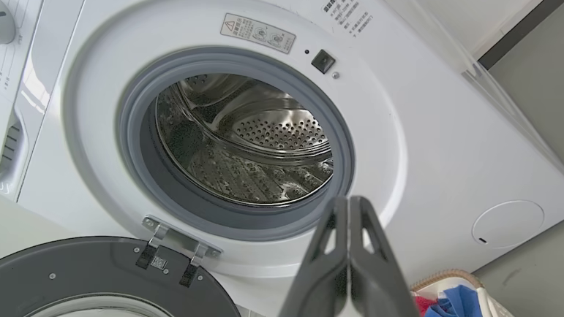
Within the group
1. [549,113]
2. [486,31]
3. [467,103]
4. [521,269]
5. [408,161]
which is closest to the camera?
[467,103]

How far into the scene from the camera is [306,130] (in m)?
0.966

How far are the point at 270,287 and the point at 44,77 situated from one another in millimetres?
487

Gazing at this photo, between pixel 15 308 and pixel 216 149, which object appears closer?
pixel 15 308

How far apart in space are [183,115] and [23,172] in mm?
374

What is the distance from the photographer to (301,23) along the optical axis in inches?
16.68

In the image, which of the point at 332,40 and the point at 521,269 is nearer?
the point at 332,40

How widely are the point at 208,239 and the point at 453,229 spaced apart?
1.403 feet

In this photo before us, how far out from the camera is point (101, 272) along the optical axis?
0.580 meters

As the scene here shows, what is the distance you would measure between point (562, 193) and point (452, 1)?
61.0 cm

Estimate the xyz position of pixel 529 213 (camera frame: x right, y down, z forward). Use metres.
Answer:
(0.390, 0.085, 0.512)

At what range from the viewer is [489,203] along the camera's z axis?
0.510 metres

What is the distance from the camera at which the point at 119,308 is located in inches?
22.21

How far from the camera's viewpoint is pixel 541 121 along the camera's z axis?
2.282 ft

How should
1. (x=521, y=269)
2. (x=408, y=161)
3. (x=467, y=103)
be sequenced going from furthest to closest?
(x=521, y=269) > (x=408, y=161) > (x=467, y=103)

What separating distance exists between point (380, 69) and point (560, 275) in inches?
17.36

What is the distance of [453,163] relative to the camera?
1.569 feet

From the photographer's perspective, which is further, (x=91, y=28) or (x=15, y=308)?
(x=15, y=308)

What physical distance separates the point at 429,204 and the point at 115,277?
0.494 meters

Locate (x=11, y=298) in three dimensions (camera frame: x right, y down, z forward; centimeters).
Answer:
(-36.2, 18.9, 52.5)

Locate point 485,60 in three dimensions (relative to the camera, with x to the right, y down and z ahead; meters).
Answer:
(0.562, -0.276, 0.951)

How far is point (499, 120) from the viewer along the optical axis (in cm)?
43.2

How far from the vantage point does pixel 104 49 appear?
48.1 cm
